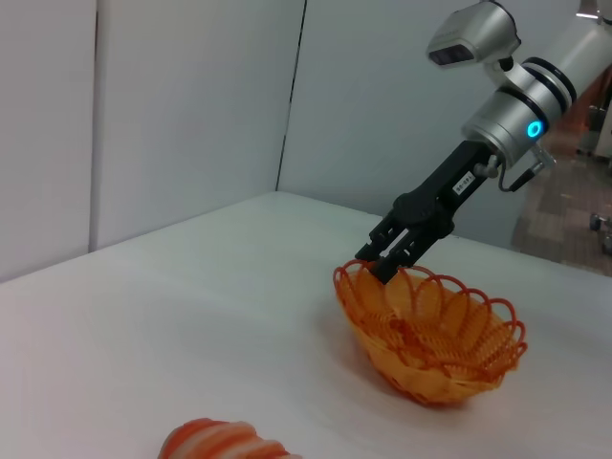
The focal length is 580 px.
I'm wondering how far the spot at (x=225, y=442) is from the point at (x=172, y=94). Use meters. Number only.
0.430
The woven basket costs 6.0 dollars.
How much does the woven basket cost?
6.0 dollars
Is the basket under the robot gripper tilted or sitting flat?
Tilted
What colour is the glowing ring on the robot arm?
Blue
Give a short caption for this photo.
Robot arm gripping a basket's rim
